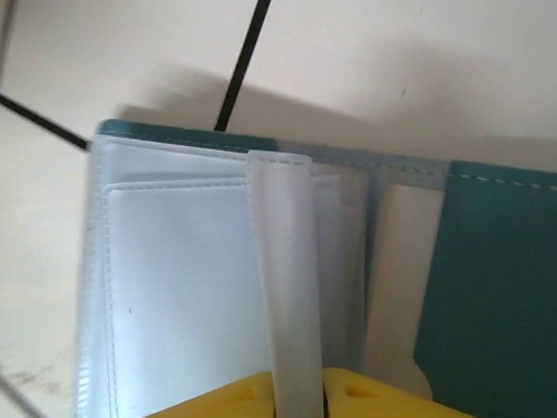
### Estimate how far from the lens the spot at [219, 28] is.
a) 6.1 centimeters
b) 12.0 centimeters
b

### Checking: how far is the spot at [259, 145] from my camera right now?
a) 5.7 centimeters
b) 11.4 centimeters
b

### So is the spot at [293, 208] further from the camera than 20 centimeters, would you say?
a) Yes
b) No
b

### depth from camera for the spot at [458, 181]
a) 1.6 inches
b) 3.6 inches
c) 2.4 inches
b

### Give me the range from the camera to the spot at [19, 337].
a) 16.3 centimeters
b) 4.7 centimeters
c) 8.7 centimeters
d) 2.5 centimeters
a

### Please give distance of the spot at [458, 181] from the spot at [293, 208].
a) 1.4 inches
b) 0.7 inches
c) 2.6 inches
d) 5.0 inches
a

